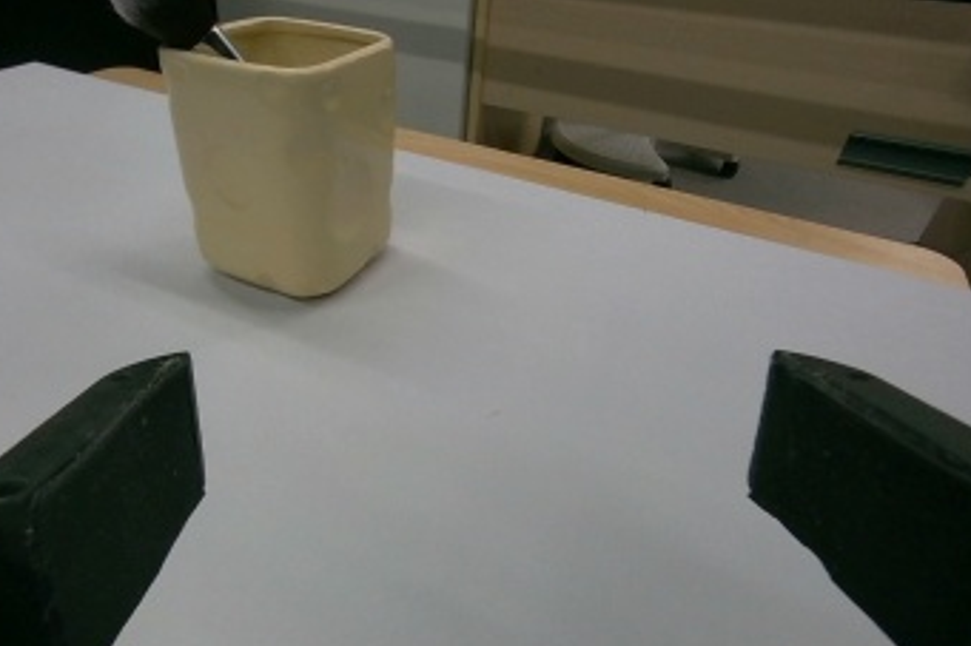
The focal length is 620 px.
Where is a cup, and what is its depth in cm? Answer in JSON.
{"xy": [283, 115], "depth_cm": 24.1}
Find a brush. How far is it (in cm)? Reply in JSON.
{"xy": [177, 32], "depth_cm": 24.5}
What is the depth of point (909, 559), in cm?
6.6
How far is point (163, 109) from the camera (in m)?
0.52
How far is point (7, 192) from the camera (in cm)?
38.8
